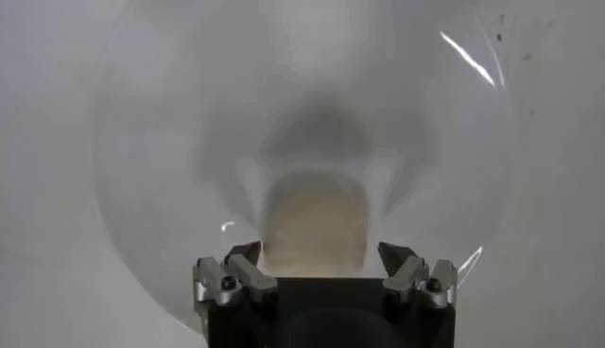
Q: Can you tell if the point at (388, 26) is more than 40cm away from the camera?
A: No
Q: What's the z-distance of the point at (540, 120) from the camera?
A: About 26.9cm
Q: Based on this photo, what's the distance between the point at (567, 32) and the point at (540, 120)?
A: About 7.8cm
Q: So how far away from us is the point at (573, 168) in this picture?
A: About 27.6cm
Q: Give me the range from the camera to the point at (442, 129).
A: About 25.9cm
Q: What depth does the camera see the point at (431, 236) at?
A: About 26.6cm
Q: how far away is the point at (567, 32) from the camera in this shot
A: About 26.5cm
